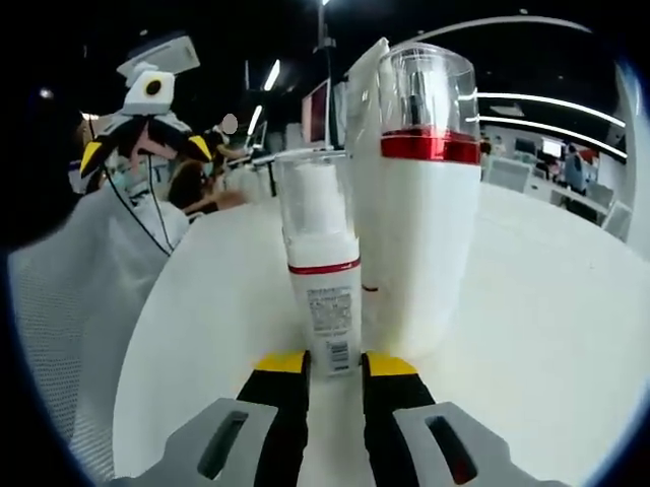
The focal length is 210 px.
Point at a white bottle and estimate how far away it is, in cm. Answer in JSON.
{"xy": [321, 240], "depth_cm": 6.9}
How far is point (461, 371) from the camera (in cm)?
10.7
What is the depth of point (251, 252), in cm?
28.4
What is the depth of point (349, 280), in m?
0.08
